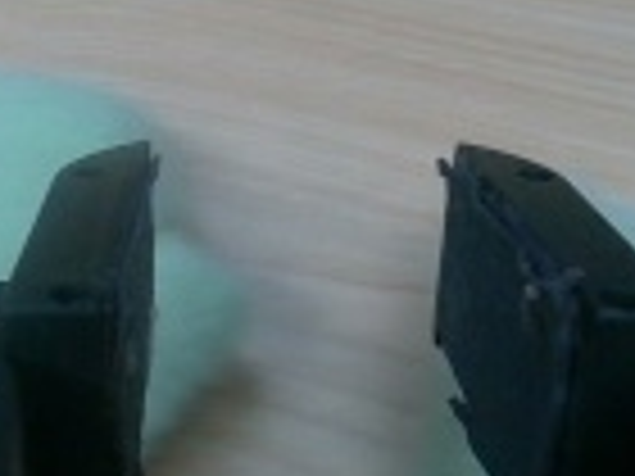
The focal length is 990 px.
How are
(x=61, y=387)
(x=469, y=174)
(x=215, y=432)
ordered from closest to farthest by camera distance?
(x=61, y=387) → (x=469, y=174) → (x=215, y=432)

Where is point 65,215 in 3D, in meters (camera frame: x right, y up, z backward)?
(-0.023, 0.002, -0.090)

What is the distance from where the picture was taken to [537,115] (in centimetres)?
19.6

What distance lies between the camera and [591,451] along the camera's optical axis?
0.08 m

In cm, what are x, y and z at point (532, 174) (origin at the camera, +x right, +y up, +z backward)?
(2.1, 0.6, -10.0)

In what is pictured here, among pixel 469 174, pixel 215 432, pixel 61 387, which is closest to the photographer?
pixel 61 387

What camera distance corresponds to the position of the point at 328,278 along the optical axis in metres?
0.18

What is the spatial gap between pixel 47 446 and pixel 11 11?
0.509 ft

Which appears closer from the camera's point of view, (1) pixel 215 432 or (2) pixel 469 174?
(2) pixel 469 174

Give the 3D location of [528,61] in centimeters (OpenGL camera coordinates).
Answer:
(4.2, 3.6, -20.3)

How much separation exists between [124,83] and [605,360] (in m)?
0.14

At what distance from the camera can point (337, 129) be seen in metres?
0.20

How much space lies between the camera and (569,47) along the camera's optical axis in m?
0.20

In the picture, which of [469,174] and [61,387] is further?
[469,174]

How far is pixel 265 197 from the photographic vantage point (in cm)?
18.7

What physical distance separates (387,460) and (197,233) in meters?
0.05

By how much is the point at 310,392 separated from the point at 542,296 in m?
0.09

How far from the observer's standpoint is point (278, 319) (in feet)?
0.58

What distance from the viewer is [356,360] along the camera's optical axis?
6.78 inches

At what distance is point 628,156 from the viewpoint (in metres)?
0.19

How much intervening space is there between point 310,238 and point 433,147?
31 millimetres
